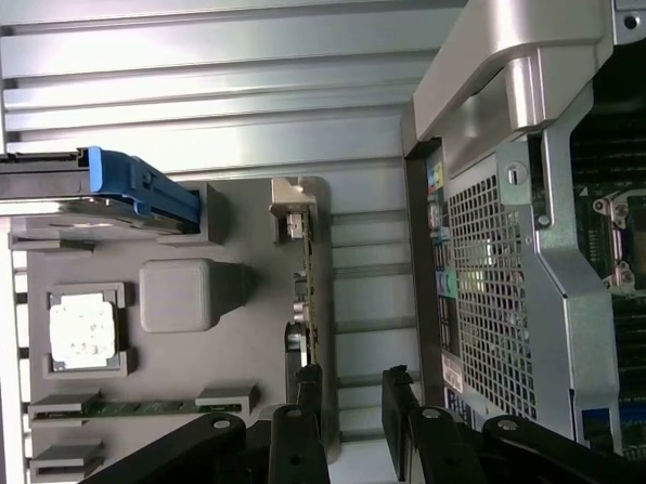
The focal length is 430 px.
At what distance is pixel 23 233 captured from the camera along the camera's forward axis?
0.252 meters

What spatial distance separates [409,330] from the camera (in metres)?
0.310

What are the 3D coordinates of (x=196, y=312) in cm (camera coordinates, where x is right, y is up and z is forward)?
(-4.9, -2.7, 16.5)

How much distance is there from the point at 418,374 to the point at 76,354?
0.239 m

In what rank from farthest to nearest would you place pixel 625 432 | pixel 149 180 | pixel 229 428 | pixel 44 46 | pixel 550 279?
pixel 44 46, pixel 625 432, pixel 149 180, pixel 550 279, pixel 229 428

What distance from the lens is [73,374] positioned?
286 mm

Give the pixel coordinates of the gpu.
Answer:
[308,282]

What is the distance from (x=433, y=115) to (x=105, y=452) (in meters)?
0.312

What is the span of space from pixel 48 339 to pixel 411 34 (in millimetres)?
344

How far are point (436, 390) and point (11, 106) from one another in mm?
372

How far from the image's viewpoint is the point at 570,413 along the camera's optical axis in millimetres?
144

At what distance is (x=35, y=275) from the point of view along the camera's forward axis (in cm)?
30.2

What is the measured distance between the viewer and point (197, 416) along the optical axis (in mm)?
274

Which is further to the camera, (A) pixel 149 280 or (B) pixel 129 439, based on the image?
(B) pixel 129 439

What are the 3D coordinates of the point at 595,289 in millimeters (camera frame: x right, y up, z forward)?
(94, -17, 146)

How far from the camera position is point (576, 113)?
163mm

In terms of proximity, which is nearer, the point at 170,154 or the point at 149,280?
the point at 149,280

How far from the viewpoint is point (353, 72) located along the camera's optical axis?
1.048 ft
